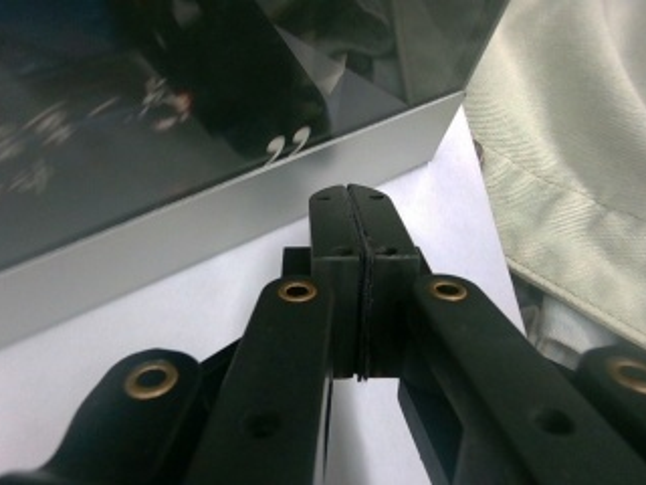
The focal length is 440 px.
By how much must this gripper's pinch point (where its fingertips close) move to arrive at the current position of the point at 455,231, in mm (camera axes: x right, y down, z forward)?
(34, 1, 17)

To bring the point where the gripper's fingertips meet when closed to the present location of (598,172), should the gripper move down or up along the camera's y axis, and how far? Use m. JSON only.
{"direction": "up", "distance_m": 0.019}

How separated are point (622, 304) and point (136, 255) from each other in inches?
5.78

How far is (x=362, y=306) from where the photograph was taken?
80 mm

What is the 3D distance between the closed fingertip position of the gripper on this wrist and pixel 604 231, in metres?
0.102

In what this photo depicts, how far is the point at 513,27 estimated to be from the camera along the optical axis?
0.601 ft

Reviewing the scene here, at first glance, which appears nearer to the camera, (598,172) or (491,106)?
(598,172)

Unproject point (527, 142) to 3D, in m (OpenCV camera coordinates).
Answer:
(0.077, -0.038, 0.165)

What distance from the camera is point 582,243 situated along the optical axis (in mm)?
151

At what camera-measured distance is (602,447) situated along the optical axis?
0.145 ft

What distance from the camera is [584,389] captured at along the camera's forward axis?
0.189ft

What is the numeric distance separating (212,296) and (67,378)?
3.8 cm

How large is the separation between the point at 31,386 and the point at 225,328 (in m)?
0.045

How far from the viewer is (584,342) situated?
0.474ft

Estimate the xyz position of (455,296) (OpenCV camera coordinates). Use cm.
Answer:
(2.1, 0.9, 7.2)

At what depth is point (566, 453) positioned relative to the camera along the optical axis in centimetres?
4.3

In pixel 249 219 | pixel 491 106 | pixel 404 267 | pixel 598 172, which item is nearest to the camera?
pixel 404 267

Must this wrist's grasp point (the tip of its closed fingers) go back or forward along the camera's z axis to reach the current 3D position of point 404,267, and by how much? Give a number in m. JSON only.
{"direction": "back", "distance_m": 0.032}

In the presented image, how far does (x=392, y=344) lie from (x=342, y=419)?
0.117ft

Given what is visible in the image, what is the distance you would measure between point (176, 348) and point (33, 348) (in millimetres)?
33

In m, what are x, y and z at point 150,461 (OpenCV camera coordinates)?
(-0.018, 0.023, 0.046)

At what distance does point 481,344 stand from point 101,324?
88 mm

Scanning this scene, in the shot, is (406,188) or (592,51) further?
(592,51)

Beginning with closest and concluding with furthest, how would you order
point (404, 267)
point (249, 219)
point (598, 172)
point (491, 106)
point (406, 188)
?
point (404, 267)
point (249, 219)
point (406, 188)
point (598, 172)
point (491, 106)

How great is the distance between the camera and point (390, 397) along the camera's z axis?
11.0cm

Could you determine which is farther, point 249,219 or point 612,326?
point 612,326

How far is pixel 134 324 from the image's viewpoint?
4.17 inches
